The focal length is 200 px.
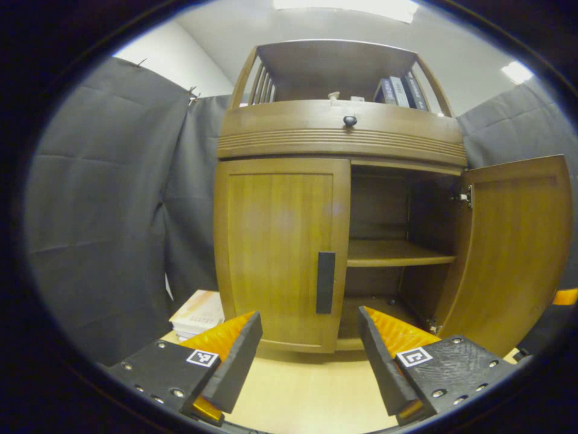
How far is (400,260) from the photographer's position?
0.365m

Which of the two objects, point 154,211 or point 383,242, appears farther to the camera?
point 154,211

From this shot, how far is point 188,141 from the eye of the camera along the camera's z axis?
1039 millimetres

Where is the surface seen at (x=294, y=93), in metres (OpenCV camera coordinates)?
(0.007, -0.679, 0.752)

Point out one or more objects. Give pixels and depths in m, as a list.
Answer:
- dark vertical handle [325,282]: 0.350 m
- shelf [399,259]: 0.367 m
- wooden shoe cabinet [339,135]: 0.353 m

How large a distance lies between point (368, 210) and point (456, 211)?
0.383m

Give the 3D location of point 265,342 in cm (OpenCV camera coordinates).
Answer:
(-7.1, 37.2, 40.6)

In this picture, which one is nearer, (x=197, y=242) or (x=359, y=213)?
(x=359, y=213)

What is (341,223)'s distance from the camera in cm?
35.8

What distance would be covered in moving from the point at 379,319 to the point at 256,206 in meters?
0.320

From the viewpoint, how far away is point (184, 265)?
0.961 m

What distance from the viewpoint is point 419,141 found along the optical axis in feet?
1.043

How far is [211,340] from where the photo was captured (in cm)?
9.3

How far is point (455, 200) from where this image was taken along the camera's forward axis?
342 millimetres

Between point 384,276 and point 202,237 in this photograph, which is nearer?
point 384,276

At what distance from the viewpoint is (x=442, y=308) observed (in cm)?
33.0

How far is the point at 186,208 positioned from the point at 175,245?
246 millimetres

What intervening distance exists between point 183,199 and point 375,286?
1.115 metres
